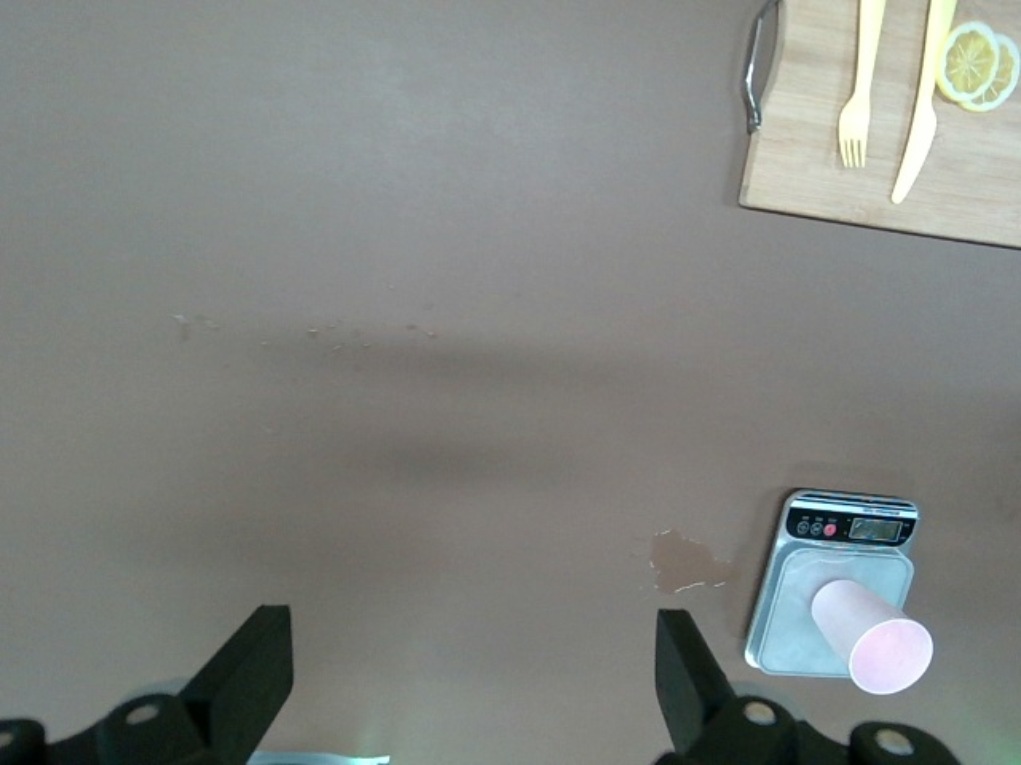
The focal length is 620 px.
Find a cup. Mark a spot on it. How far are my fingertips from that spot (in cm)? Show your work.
Where the fingertips would meet: pixel (476, 623), depth ≈ 16.4 cm
Cup: pixel (884, 649), depth ≈ 52.2 cm
Ahead = object depth − fingertip depth = 52.2 − 16.4 = 35.8 cm
Right of the fingertips ≈ 32.5 cm
Down from the fingertips ≈ 15.9 cm
Distance = √(ahead² + right² + down²) = √(35.8² + 32.5² + 15.9²) = 50.9 cm
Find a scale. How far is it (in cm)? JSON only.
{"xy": [835, 534], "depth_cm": 61.1}
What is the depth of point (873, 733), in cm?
9.8
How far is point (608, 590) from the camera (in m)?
0.624
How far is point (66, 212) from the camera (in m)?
0.481
